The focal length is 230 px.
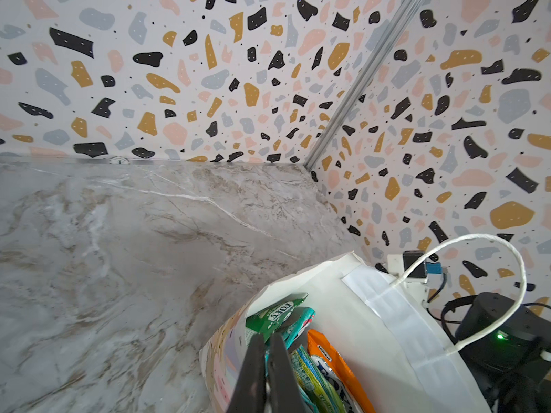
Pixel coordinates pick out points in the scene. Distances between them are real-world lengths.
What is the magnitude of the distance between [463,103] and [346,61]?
0.299 m

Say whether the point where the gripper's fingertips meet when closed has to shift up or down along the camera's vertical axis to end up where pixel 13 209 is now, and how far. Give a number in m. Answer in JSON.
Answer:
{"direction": "up", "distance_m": 0.052}

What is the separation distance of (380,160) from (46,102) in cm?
78.7

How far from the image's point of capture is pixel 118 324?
328mm

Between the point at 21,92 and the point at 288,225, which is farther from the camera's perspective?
the point at 288,225

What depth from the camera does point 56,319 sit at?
30.1 cm

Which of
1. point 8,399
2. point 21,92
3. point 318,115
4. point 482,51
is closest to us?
point 8,399

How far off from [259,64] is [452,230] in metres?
0.610

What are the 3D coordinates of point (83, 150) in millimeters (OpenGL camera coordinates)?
(-411, 111, -491)

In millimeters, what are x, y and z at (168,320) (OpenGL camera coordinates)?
(-172, -172, -359)

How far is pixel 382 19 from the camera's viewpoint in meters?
0.616

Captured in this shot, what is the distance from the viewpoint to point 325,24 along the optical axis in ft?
1.815

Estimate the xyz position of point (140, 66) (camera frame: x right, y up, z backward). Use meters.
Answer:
(-0.252, 0.243, -0.438)

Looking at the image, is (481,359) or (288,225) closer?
(481,359)

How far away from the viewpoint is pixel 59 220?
1.253 feet

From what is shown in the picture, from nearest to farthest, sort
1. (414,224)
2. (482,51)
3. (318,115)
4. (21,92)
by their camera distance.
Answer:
(21,92)
(482,51)
(414,224)
(318,115)

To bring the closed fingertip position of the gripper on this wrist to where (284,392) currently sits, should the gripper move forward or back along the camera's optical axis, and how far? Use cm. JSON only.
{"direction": "back", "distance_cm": 2.8}

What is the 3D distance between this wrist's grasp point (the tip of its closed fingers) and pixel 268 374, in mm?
12

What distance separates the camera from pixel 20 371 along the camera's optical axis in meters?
0.257

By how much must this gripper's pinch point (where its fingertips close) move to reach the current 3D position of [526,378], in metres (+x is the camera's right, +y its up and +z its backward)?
(0.262, -0.111, -0.144)

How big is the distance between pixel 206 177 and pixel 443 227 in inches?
24.80

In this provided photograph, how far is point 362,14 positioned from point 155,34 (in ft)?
1.552

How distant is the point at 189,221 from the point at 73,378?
0.287 meters

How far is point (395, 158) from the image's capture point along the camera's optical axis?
687 millimetres

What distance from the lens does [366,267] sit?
306 millimetres

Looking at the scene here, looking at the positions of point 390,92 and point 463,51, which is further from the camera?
point 390,92

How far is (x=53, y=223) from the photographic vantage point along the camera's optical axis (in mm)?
374
